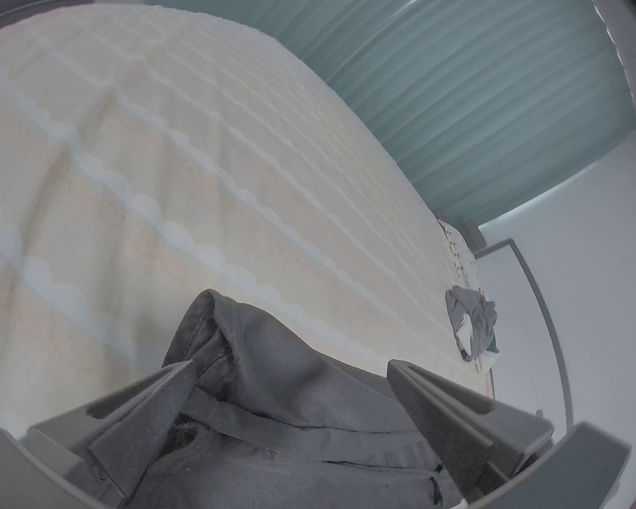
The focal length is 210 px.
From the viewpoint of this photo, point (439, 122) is 119.4 cm away.
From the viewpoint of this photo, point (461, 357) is 57.2 cm away.
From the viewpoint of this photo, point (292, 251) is 20.4 cm away.
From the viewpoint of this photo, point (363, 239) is 33.6 cm away.
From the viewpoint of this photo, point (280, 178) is 24.1 cm away.
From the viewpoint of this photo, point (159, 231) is 11.6 cm away.
